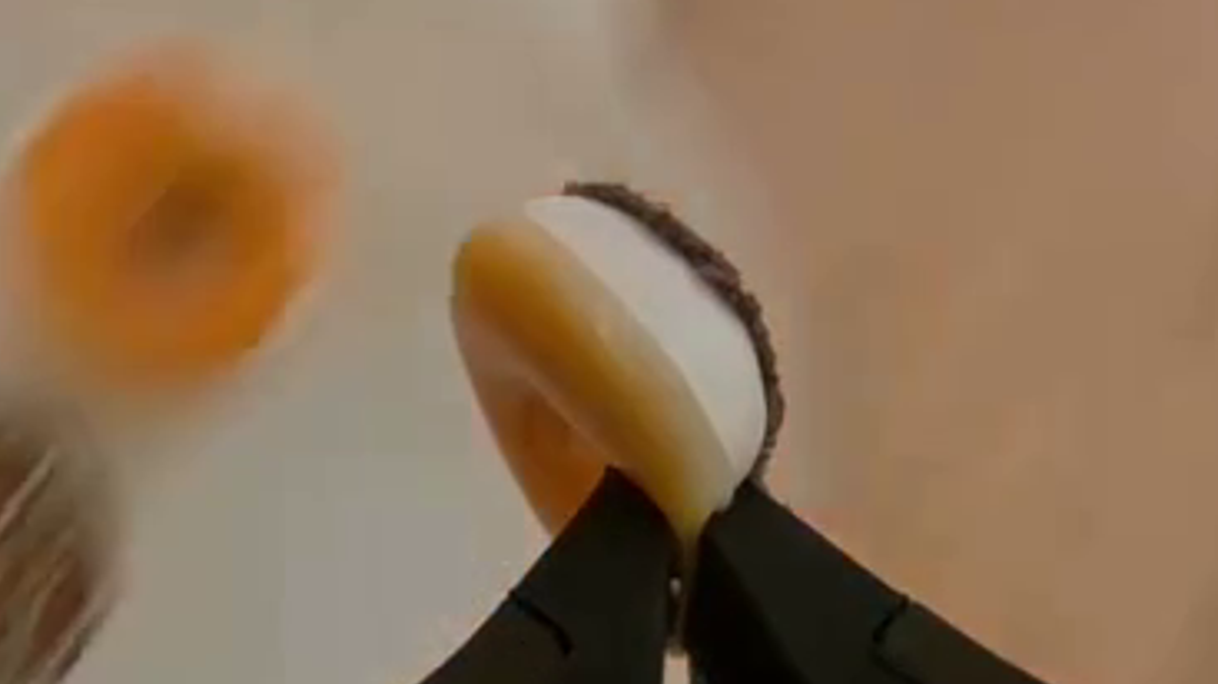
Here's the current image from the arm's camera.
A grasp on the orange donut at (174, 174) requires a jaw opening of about 47 millimeters.
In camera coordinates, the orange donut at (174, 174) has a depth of 145 millimeters.
